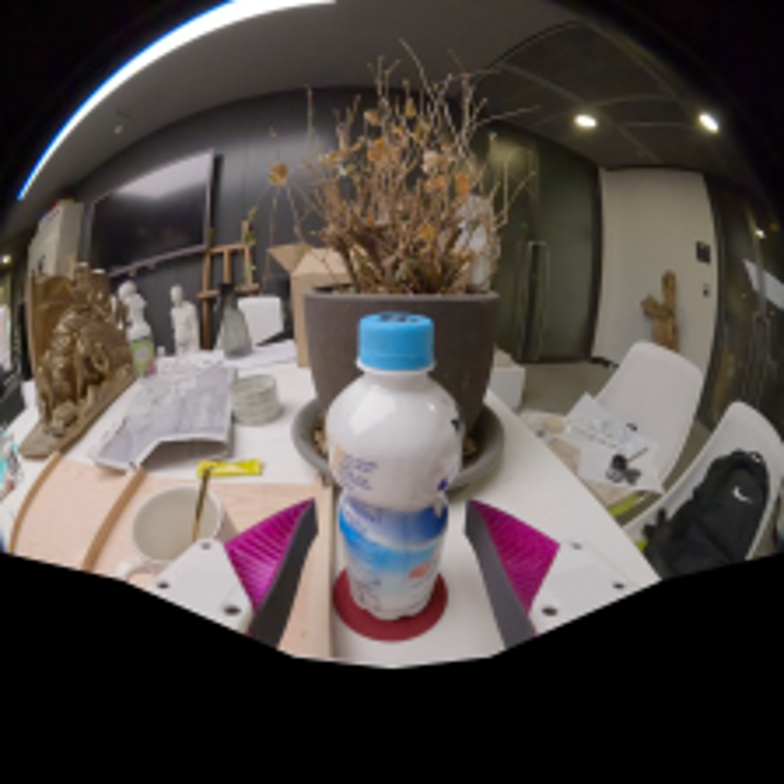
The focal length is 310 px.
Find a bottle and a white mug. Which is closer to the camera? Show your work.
Bottle: at (393, 435), depth ≈ 11.2 cm
White mug: at (166, 519), depth ≈ 18.0 cm
Depths: 11.2 < 18.0
Closer: bottle
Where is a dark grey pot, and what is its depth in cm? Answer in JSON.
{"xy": [463, 323], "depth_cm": 26.7}
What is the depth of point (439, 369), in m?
0.28
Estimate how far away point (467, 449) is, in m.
0.36
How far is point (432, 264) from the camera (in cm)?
29.5
